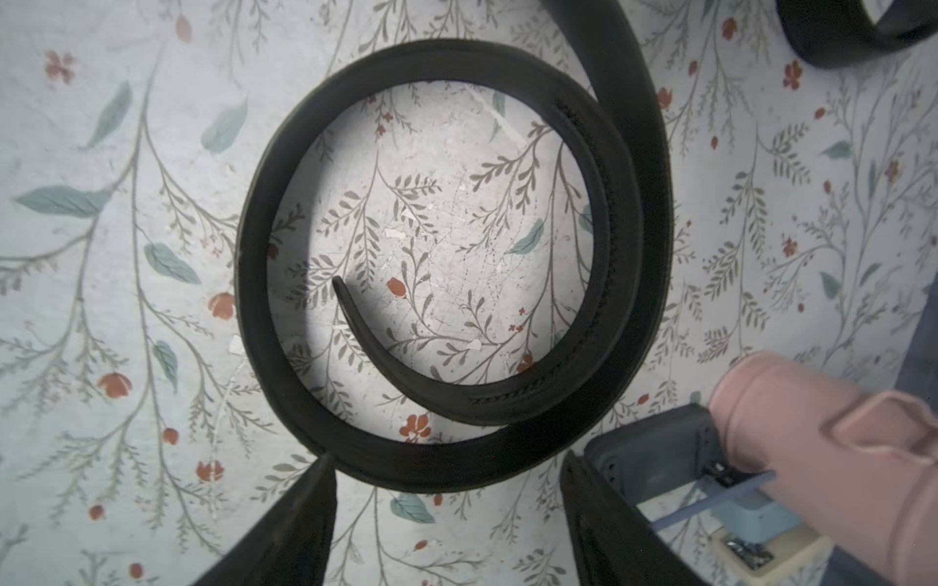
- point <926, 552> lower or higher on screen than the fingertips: Lower.
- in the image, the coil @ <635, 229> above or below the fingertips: Above.
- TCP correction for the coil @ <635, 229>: Right 0.093 metres; up 0.036 metres.
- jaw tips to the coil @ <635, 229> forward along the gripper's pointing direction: 0.105 metres.
